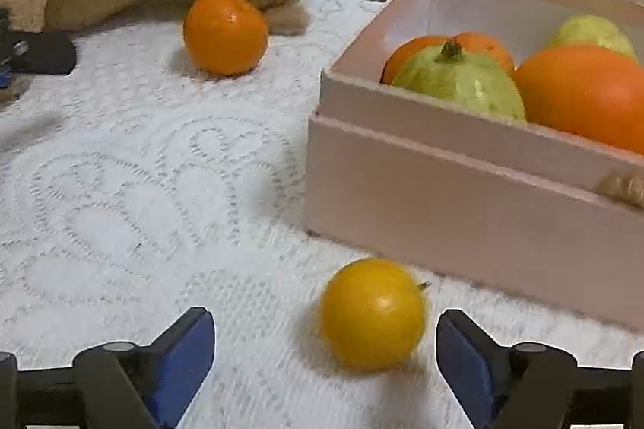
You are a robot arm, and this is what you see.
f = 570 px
Since the pink box at <560, 206> won't move, the small yellow-orange fruit at <372, 314> must go to the right in the image to meet it.
In image terms, the vertical direction the pink box at <560, 206> must move to reach the small yellow-orange fruit at <372, 314> is down.
